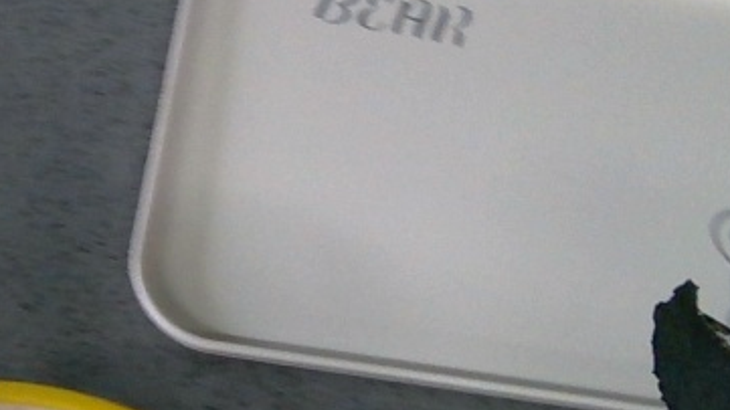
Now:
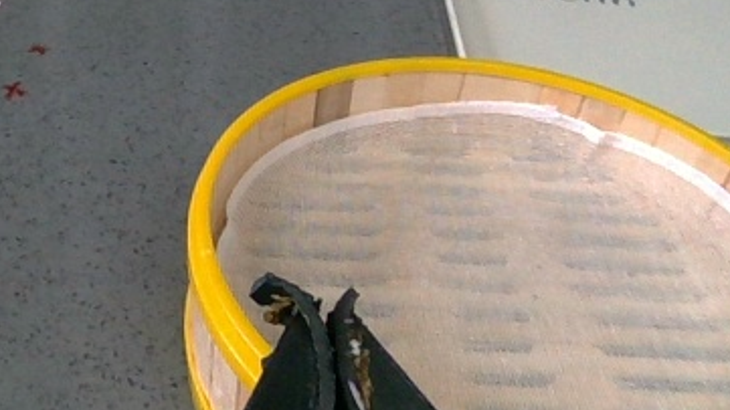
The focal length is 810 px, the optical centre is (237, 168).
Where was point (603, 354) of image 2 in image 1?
out of view
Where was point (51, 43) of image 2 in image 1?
out of view
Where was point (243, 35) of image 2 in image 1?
out of view
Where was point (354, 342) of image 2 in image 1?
on the gripper
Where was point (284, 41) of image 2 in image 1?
out of view
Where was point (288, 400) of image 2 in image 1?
on the gripper
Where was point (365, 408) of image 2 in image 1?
on the gripper
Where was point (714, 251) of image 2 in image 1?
out of view
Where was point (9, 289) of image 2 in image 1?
out of view
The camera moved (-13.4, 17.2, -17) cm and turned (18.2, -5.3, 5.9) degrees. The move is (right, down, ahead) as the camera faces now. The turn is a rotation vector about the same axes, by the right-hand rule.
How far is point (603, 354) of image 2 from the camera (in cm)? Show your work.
Same point in image 1: out of view, so can't triangulate
Depth by eye ≈ 26.9 cm
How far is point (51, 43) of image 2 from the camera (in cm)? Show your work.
Same point in image 1: out of view, so can't triangulate
Depth by eye ≈ 48.6 cm
